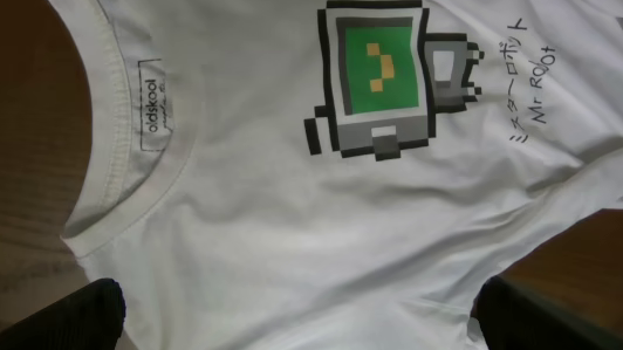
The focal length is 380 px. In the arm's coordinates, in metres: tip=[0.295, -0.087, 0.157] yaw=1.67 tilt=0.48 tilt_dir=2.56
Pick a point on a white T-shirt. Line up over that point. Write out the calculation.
White T-shirt: at (376, 111)
Going straight down, the gripper lands at: (222, 191)
Offset right in the picture ~ 0.111 m
Offset up in the picture ~ 0.054 m
Picture right, in the arm's axes = (cos(yaw), sin(yaw)) = (cos(1.67), sin(1.67)) = (-0.099, 0.995)
Picture up, in the arm's axes = (-sin(yaw), cos(yaw)) = (-0.995, -0.099)
Move = offset right * picture right + offset up * picture up = 0.111 * (-0.099, 0.995) + 0.054 * (-0.995, -0.099) = (-0.065, 0.105) m
New position = tip + move = (0.295, -0.087) + (-0.065, 0.105) = (0.230, 0.018) m
Distance to move = sqrt((-0.065)**2 + 0.105**2) = 0.123 m
Already lined up (within 0.02 m)? 0.123 >= 0.02, so no
